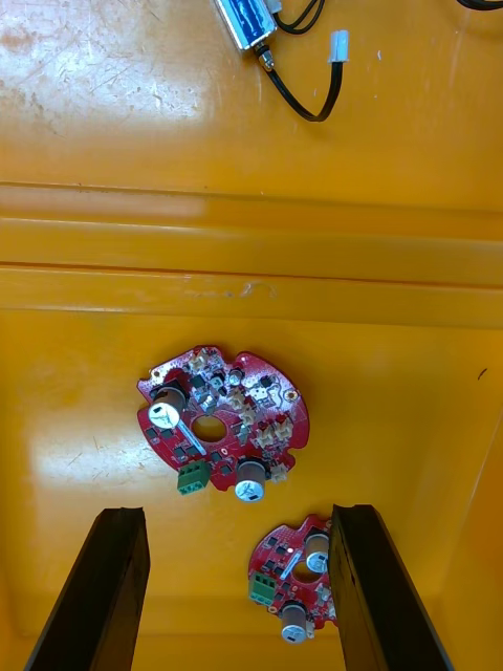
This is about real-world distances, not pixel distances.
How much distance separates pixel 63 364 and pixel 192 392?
70 millimetres

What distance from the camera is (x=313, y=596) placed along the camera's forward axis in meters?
0.273

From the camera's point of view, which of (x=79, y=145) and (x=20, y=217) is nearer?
(x=20, y=217)

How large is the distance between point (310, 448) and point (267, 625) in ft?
0.520

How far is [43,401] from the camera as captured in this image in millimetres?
226

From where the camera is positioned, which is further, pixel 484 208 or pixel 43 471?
pixel 43 471

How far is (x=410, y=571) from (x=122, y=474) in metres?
0.208

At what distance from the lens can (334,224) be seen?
0.150 metres

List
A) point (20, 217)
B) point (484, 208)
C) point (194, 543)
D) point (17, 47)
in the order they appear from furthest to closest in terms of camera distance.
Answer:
point (194, 543)
point (484, 208)
point (17, 47)
point (20, 217)

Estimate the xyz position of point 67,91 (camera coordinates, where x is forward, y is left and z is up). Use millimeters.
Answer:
(173, 74, 99)

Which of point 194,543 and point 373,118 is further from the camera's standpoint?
point 194,543

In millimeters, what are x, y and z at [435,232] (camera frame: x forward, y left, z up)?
(149, -71, 34)

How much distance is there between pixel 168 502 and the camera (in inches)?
10.01

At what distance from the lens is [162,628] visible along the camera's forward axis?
296 mm

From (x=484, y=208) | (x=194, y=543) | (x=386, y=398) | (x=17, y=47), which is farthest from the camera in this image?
(x=194, y=543)

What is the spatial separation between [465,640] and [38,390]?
1.015 ft

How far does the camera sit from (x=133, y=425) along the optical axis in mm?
233

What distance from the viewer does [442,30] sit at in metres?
0.168

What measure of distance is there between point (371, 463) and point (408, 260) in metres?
0.153

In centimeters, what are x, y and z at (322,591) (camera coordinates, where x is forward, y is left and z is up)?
(26.9, -5.3, -17.6)

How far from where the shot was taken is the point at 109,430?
0.234 meters

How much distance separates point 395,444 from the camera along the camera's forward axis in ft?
0.791

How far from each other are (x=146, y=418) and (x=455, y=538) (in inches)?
8.59
